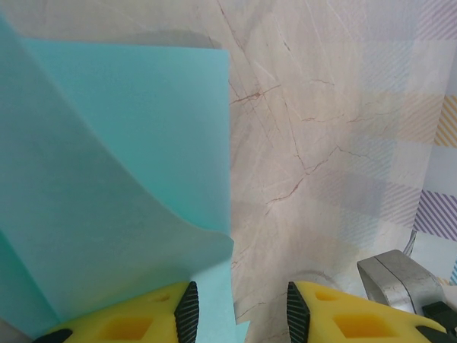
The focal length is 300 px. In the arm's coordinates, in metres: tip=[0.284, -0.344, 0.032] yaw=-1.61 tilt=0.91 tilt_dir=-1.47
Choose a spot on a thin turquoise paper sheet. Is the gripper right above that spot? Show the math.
Thin turquoise paper sheet: at (114, 131)
Spot straight below the gripper: (207, 278)
Error right in the picture ≈ -0.024 m
Error up in the picture ≈ 0.053 m
Picture right, in the arm's axes = (cos(yaw), sin(yaw)) = (cos(-1.61), sin(-1.61)) = (-0.039, -0.999)
Picture up, in the arm's axes = (-sin(yaw), cos(yaw)) = (0.999, -0.039)
Move = error right * picture right + error up * picture up = -0.024 * (-0.039, -0.999) + 0.053 * (0.999, -0.039) = (0.054, 0.022) m
Target = tip + move = (0.284, -0.344) + (0.054, 0.022) = (0.338, -0.322) m
Distance to move = sqrt(0.054^2 + 0.022^2) = 0.058 m
Lined up (within 0.02 m)? 0.058 >= 0.02, so no
